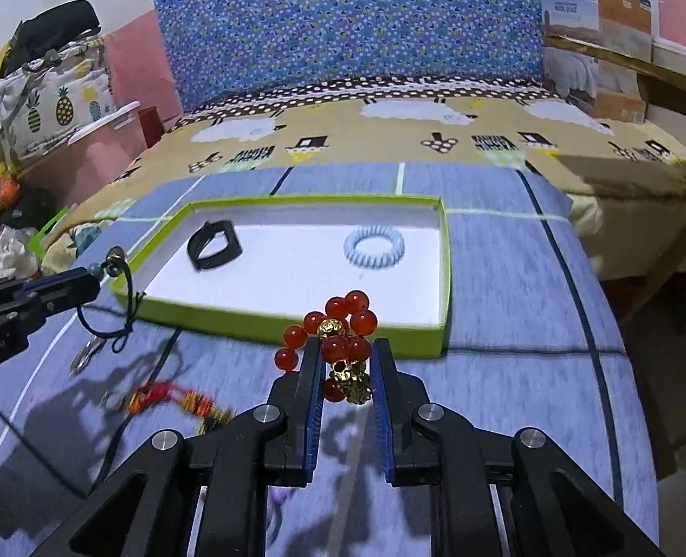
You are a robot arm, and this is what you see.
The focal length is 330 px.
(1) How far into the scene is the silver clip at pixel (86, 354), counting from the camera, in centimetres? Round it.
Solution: Approx. 23 cm.
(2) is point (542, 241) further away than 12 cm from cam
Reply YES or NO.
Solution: YES.
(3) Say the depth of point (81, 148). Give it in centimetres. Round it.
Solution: Approx. 79 cm.
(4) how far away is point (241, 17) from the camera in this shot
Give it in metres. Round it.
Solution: Approx. 1.04 m.
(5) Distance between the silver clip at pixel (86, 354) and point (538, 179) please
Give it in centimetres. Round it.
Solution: Approx. 53 cm.
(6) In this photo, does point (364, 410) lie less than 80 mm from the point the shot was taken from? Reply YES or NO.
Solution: NO.
